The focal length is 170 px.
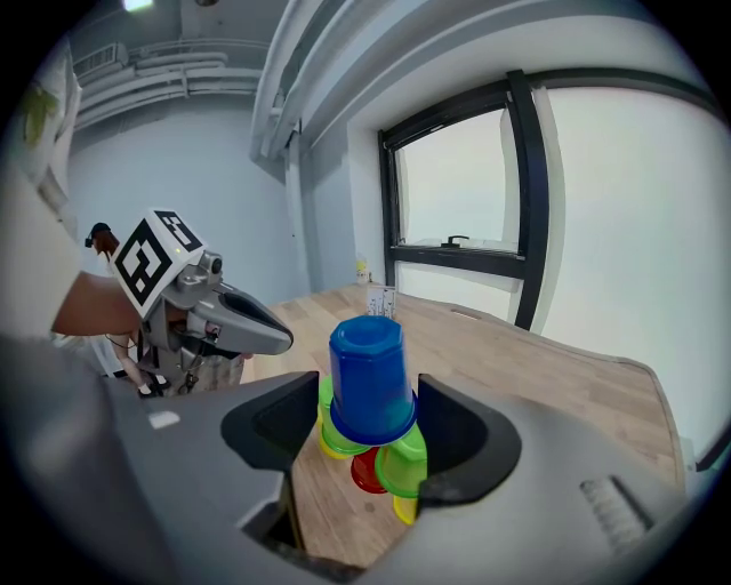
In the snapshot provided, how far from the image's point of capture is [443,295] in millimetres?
1045

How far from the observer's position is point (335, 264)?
1.435 metres

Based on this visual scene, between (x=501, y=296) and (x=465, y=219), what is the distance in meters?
0.451

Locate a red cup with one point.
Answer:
(366, 472)

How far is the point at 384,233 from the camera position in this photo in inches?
47.78

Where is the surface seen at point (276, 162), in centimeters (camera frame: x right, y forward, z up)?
(-100.2, 150.7, 139.3)

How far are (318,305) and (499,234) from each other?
3.114 ft

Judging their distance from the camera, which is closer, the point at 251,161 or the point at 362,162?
the point at 362,162

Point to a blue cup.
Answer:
(368, 378)

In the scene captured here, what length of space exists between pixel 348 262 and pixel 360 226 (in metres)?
0.263

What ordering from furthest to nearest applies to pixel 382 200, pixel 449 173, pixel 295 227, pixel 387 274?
pixel 295 227 > pixel 387 274 > pixel 382 200 > pixel 449 173

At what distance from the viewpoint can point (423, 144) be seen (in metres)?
0.858

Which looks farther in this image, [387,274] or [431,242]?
[387,274]

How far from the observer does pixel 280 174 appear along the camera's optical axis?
156.2 cm

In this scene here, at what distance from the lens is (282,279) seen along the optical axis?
1.807 metres

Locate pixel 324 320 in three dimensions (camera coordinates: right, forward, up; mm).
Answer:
(-164, 635, -116)

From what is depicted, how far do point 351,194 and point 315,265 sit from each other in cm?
93.1

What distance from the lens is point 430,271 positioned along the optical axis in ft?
3.547

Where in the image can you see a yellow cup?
(406, 509)

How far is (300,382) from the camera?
0.072 meters
